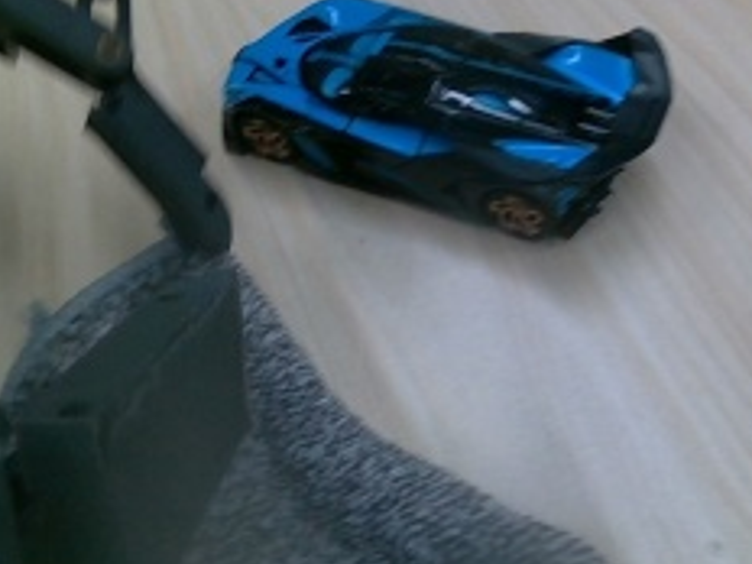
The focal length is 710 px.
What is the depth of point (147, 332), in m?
0.08
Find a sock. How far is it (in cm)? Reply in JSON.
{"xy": [316, 523], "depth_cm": 14.6}
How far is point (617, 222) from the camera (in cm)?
21.8
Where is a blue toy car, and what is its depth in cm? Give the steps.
Pixel: (452, 105)
Edges: (432, 207), (456, 24)
Span in the image = √((456 − 432)² + (207 − 24)²) = 185 px
True span ≈ 6.0 cm
Depth = focal length × true span / span in the image = 710 × 6.0 / 185 = 23.0 cm
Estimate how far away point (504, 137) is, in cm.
20.3
